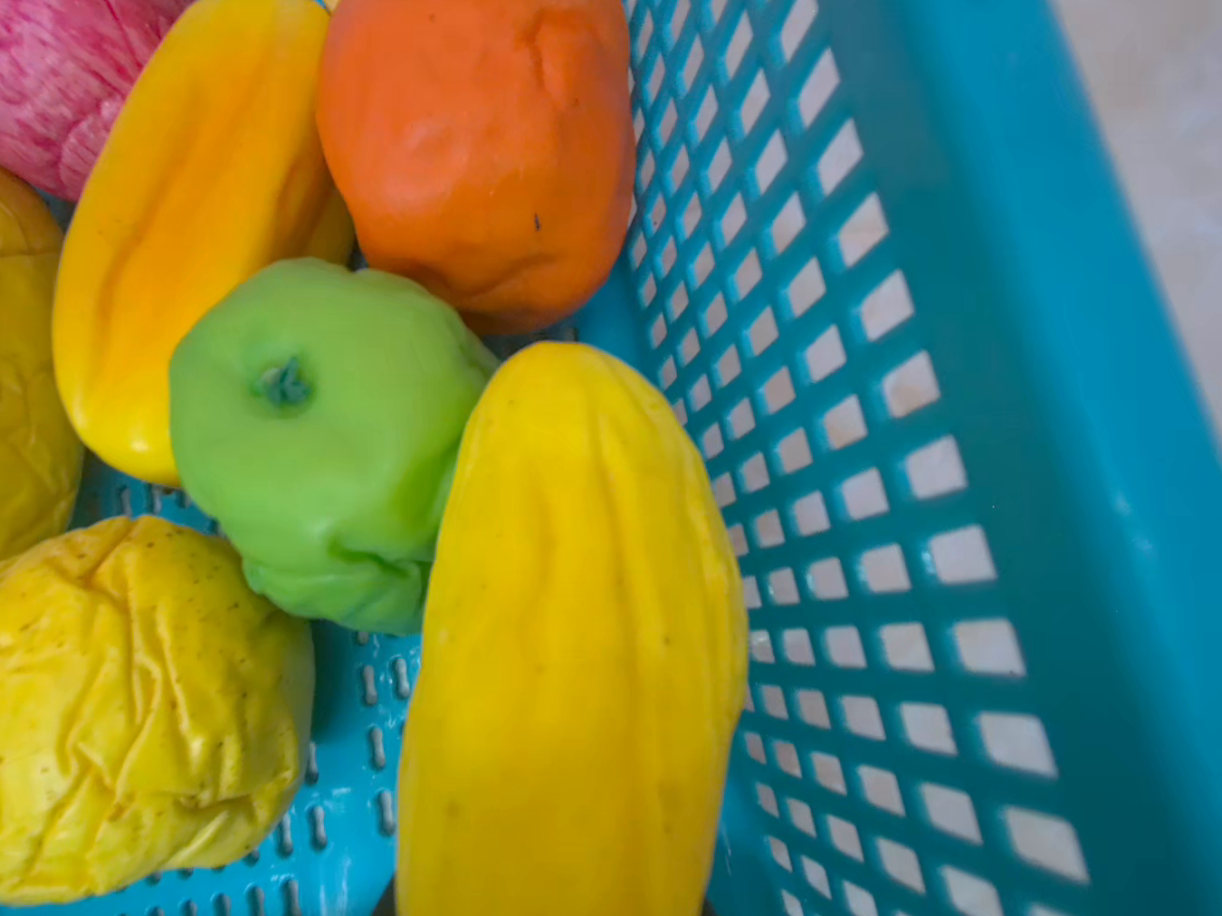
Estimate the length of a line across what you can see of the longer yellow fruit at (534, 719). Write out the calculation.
Physical span ≈ 3.4 cm
Edges: (413, 699), (727, 751)
Span in the image = √((727 - 413)² + (751 - 699)²) = 318 px
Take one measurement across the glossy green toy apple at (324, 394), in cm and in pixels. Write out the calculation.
Physical span ≈ 5.5 cm
Edges: (265, 594), (361, 272)
Span in the image = √((361 - 265)² + (594 - 272)²) = 336 px
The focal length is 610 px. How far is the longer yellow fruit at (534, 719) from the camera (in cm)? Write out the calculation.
Depth = focal length × physical span / span in the image = 610 × 3.4 / 318 = 6.5 cm
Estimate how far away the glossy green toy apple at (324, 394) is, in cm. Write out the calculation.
Depth = focal length × physical span / span in the image = 610 × 5.5 / 336 = 10.0 cm
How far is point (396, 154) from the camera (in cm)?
12.2
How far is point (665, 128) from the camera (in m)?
0.137
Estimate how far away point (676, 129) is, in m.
0.131
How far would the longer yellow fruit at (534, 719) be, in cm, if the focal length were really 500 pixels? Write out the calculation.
Depth = focal length × physical span / span in the image = 500 × 3.4 / 318 = 5.3 cm
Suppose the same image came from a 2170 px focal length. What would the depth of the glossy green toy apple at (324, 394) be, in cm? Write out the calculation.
Depth = focal length × physical span / span in the image = 2170 × 5.5 / 336 = 35.5 cm
